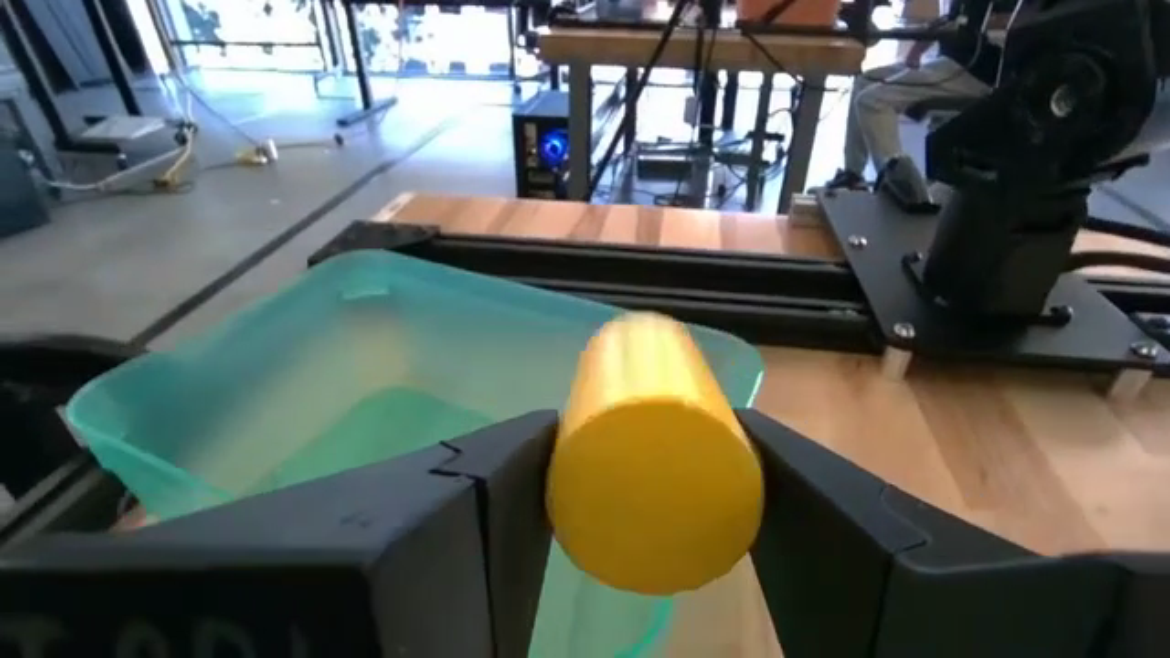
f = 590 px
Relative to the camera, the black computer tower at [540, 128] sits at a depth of 214 centimetres.
